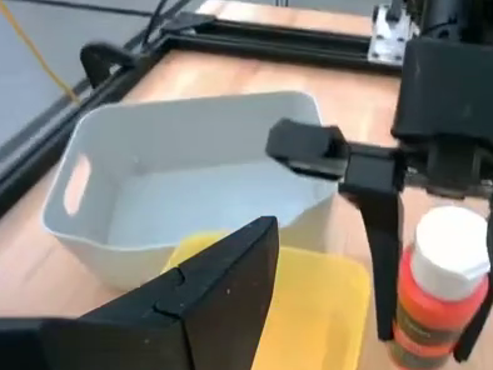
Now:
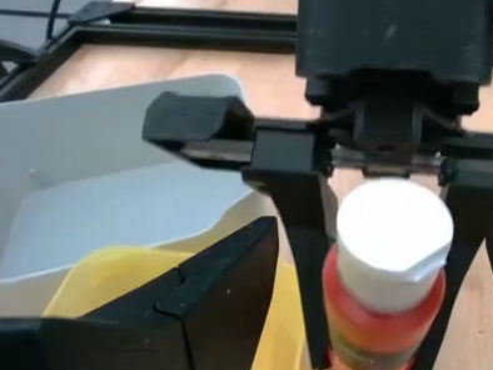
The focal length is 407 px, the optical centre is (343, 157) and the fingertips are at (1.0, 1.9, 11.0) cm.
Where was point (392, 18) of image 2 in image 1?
[467, 101]
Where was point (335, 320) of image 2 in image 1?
[404, 303]
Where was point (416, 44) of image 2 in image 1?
[482, 120]
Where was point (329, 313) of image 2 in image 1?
[400, 297]
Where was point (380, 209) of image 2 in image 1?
[450, 226]
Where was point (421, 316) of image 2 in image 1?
[468, 306]
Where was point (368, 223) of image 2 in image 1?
[439, 237]
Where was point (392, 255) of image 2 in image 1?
[452, 260]
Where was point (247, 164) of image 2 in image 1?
[339, 178]
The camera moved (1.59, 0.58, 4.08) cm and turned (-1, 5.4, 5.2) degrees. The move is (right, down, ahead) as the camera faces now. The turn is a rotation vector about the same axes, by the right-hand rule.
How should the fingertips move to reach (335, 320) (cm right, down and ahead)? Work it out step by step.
In image 1: (404, 303)
Lens distortion: small
Without the rotation = (404, 303) rotated by (1, -5.4, -5.2) degrees = (377, 289)
Shift in x = 377 - 335 = 42 px
Pixels from centre = 377 - 343 = 34 px
Depth = (focal length * move right - pixels from centre * move ahead) / shift = (407 * 1.59 - 34 * 4.08) / 42 = (647.13 - 138.72) / 42 = 508.41 / 42 = 12.1 cm
Right of the camera = (x - centre x) * depth / focal length = (335 - 343) * 12.1 / 407 = -0.2 cm
Down from the camera = (y - centre y) * depth / focal length = (320 - 157) * 12.1 / 407 = 4.8 cm
From the fingertips = (right, down, depth) - fingertips = (-0.2, 4.8, 12.1) - (1.0, 1.9, 11.0) = (-1.2, 2.9, 1.1) cm
Is that point where the fingertips would close? no
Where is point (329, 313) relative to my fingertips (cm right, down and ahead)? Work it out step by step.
In image 1: (400, 297)
Lens distortion: small
Without the rotation = (400, 297) rotated by (1, -5.4, -5.2) degrees = (373, 284)
Shift in x = 373 - 329 = 44 px
Pixels from centre = 373 - 343 = 30 px
Depth = (focal length * move right - pixels from centre * move ahead) / shift = (407 * 1.59 - 30 * 4.08) / 44 = (647.13 - 122.4) / 44 = 524.73 / 44 = 11.9 cm
Right of the camera = (x - centre x) * depth / focal length = (329 - 343) * 11.9 / 407 = -0.4 cm
Down from the camera = (y - centre y) * depth / focal length = (313 - 157) * 11.9 / 407 = 4.6 cm
From the fingertips = (right, down, depth) - fingertips = (-0.4, 4.6, 11.9) - (1.0, 1.9, 11.0) = (-1.4, 2.7, 0.9) cm
Is that point where the fingertips would close? no
